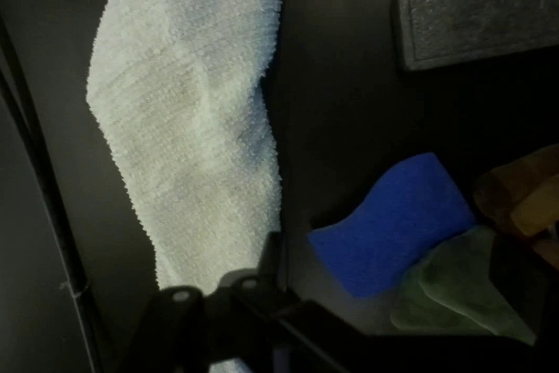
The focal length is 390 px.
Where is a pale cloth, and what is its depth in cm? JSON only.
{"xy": [189, 136], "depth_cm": 26.2}
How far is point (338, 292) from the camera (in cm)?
31.8
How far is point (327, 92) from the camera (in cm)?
26.6
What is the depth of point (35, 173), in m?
0.299
